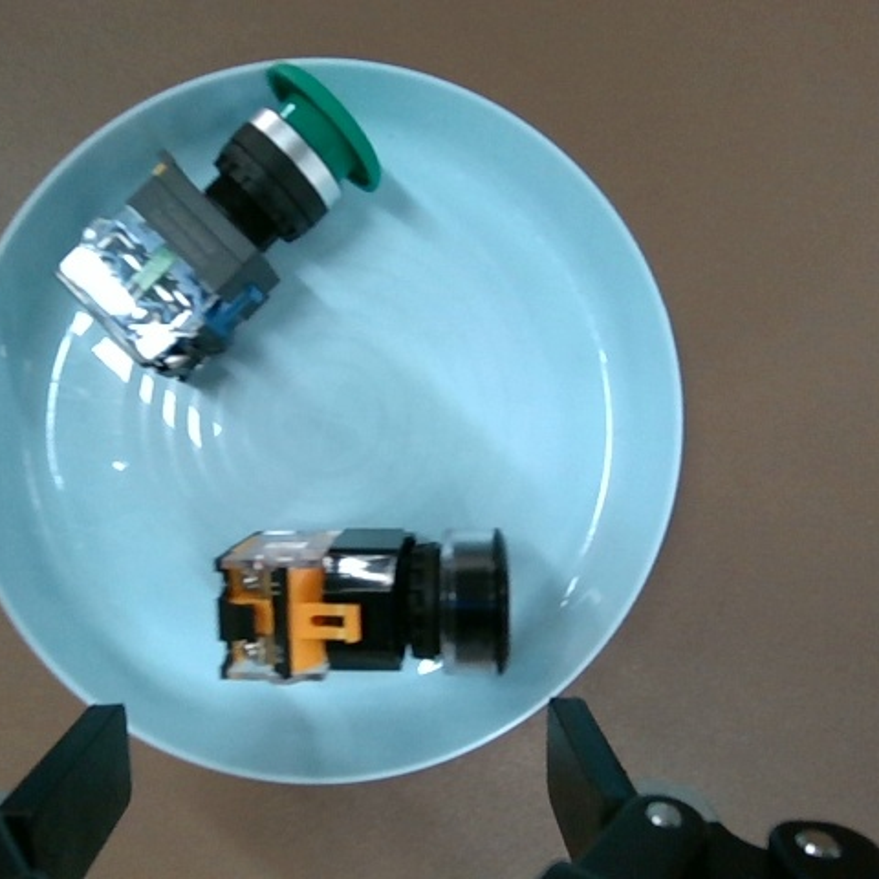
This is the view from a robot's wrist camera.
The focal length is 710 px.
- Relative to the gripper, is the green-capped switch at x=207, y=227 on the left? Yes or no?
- yes
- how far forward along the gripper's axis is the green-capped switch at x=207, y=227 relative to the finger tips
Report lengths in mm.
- about 17 mm
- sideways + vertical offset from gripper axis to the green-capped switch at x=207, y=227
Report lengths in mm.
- 33 mm left and 114 mm up
